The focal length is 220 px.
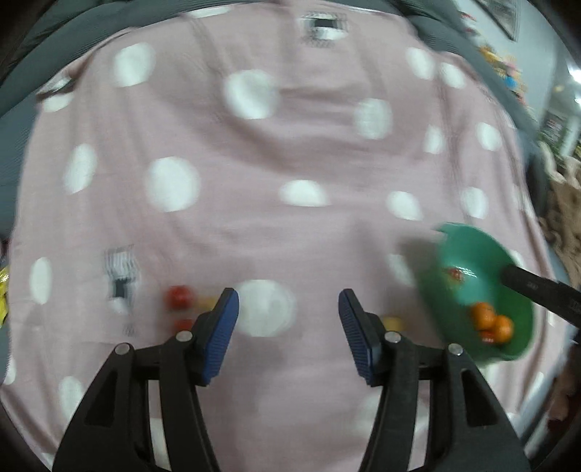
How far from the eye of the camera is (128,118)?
204mm

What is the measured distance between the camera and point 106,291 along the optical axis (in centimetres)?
19.4

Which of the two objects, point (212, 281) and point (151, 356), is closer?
point (151, 356)

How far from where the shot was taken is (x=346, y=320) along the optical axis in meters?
0.09

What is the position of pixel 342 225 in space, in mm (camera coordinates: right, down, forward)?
(70, -17, 298)

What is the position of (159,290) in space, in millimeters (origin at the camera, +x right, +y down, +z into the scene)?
(-140, 56, 202)

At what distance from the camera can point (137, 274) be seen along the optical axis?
18.5 cm

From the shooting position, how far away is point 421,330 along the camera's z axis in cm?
19.2

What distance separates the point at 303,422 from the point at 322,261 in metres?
0.19

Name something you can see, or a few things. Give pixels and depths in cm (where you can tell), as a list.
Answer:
- grey couch (73, 40)
- bowl (468, 254): 26.7 cm

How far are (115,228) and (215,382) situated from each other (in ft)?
0.66

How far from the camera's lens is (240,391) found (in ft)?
0.54

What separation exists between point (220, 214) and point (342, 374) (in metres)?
0.23

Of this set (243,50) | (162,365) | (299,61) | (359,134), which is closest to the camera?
(162,365)

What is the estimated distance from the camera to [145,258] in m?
0.21

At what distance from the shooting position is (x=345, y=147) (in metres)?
0.33

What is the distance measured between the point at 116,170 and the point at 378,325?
0.31 metres

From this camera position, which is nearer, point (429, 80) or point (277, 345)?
point (277, 345)
